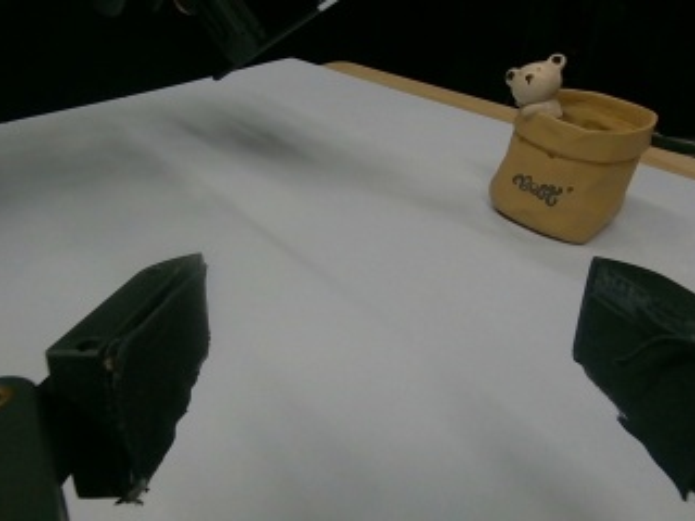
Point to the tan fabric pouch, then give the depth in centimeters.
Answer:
(567, 163), 27.9 centimeters

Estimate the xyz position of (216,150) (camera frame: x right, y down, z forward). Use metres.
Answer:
(-0.121, -0.101, 0.432)

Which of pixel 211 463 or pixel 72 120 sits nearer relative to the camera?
pixel 211 463

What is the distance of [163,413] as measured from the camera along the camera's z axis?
0.076m

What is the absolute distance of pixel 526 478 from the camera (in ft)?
0.598

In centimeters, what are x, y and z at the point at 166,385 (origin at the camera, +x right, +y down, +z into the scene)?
(-3.0, 2.0, 7.7)

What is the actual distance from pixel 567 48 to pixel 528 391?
1.689 m

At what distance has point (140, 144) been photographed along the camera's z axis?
0.446 m

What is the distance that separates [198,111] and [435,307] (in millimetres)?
377

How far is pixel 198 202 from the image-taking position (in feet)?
1.167

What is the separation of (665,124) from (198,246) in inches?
87.70

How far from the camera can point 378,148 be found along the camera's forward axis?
1.411ft

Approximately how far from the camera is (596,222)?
29.5 cm

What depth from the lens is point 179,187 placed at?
37.5 centimetres

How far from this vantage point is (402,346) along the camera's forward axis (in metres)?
0.238

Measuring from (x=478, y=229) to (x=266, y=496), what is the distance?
8.57 inches

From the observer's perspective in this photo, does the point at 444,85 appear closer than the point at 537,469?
No

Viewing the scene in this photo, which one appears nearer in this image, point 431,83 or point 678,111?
point 431,83
